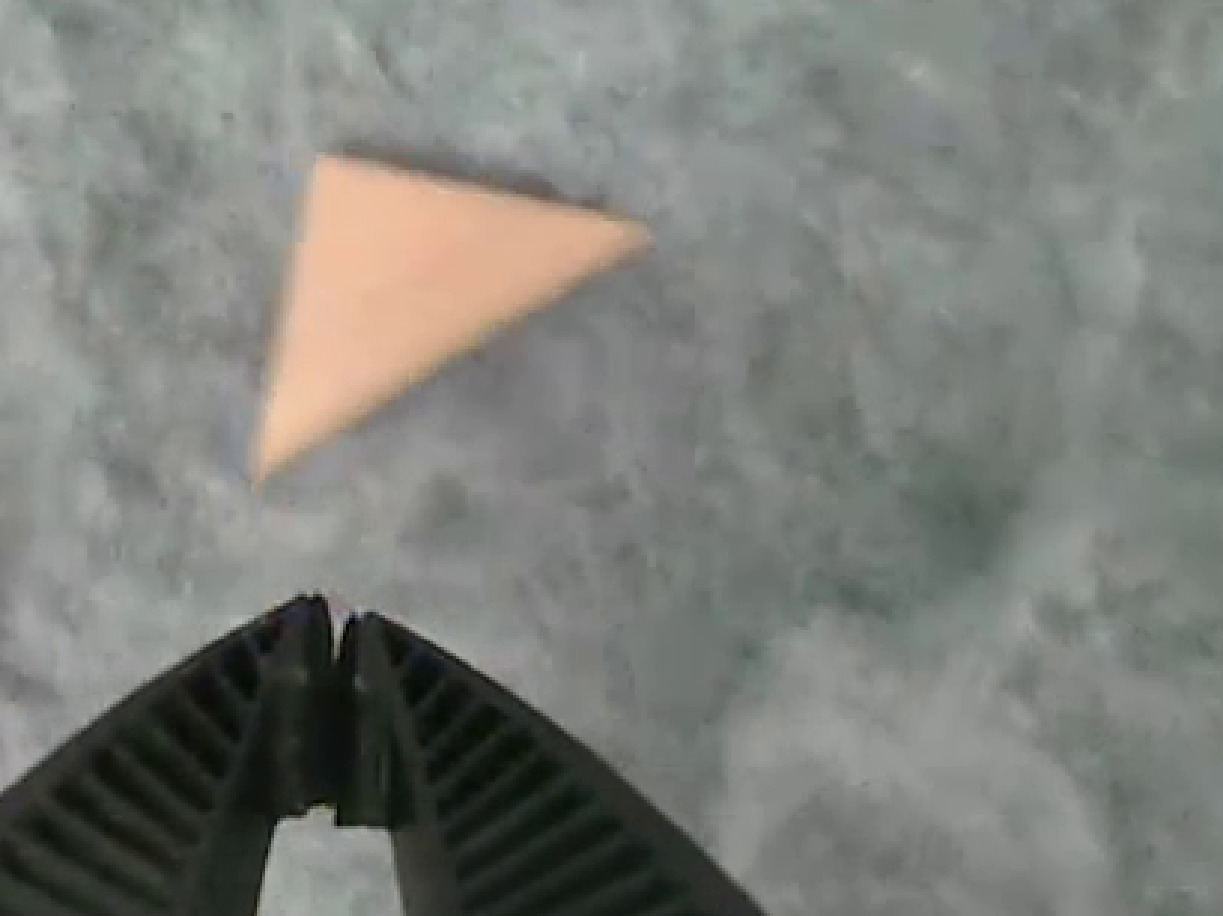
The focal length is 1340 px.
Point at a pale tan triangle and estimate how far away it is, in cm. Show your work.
Pixel: (410, 287)
Edge pixels: (330, 154), (452, 355)
Apparent size = sqrt((452 - 330)**2 + (355 - 154)**2) = 235 px
Actual size ~ 2.5 cm
Depth = focal length * actual size / apparent size = 1340 * 2.5 / 235 = 14.3 cm
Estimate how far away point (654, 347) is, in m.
0.148
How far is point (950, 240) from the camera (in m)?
0.147
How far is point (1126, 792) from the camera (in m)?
0.158
